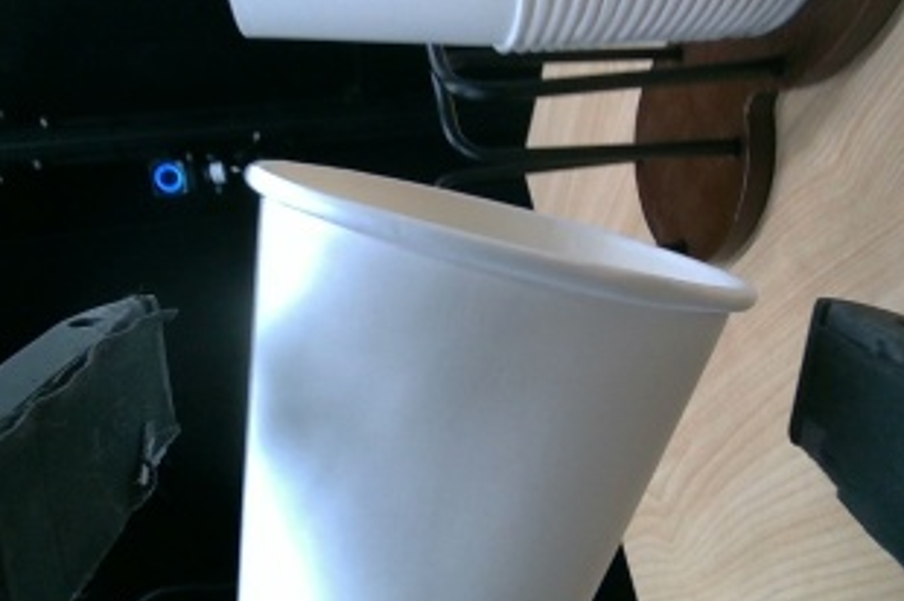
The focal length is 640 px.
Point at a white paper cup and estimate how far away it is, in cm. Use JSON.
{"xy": [485, 336], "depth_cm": 6.9}
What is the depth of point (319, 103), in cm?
140.7
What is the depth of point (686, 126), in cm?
29.1
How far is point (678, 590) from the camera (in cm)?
37.9
